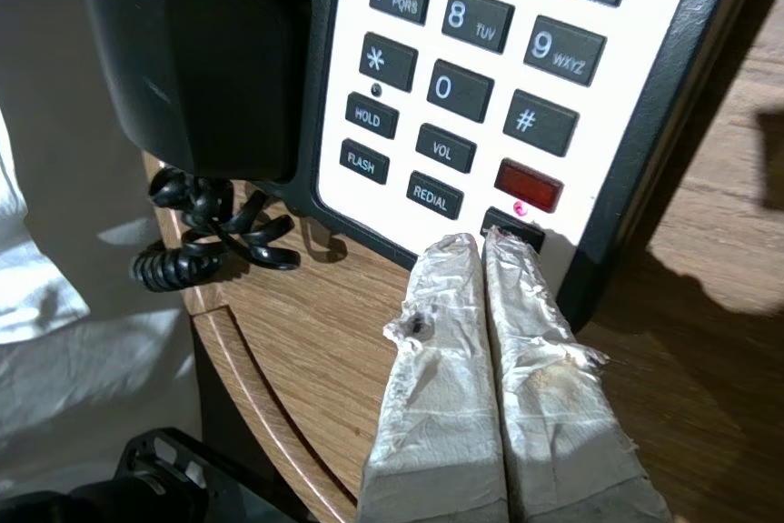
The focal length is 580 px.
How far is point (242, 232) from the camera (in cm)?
17.7
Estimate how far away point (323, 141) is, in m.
0.150
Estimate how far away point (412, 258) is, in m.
0.147
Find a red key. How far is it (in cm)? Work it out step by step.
Location: (529, 186)
Opposite edges: (499, 171), (558, 199)
Size in the image = sqrt((558 - 499)^2 + (199 - 171)^2) = 65 px
Actual size: about 1.4 cm
Depth = focal length * actual size / size in the image = 580 * 1.4 / 65 = 12.5 cm
